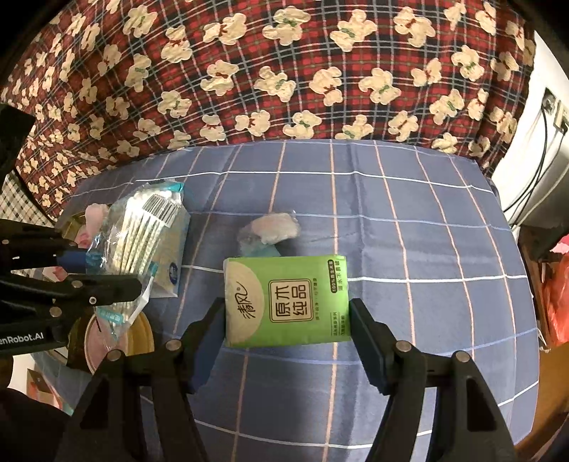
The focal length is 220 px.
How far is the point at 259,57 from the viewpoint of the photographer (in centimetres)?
26.0

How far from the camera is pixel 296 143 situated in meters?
0.40

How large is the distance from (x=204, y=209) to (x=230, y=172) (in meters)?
0.09

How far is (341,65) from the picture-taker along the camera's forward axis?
26.8 centimetres

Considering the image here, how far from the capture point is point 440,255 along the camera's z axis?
0.24 metres

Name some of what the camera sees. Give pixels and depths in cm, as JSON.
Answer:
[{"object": "plaid bear-print blanket", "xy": [284, 71], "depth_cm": 28.9}, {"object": "green tissue pack", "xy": [286, 300], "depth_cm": 10.9}]

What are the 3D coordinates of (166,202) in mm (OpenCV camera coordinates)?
(-79, -28, 126)

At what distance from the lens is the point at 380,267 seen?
245 mm

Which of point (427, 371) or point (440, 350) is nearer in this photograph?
point (427, 371)

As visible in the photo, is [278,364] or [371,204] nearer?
[278,364]

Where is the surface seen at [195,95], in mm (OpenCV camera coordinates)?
(-174, -282, 315)

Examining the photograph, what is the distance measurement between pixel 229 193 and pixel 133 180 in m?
0.28

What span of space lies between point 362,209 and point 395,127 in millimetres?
220

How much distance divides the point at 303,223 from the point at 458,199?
28.4cm

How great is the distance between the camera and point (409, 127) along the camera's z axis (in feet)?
1.13

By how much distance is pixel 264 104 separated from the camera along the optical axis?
351 mm

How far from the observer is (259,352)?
206 millimetres

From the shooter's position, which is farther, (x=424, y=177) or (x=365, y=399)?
(x=424, y=177)
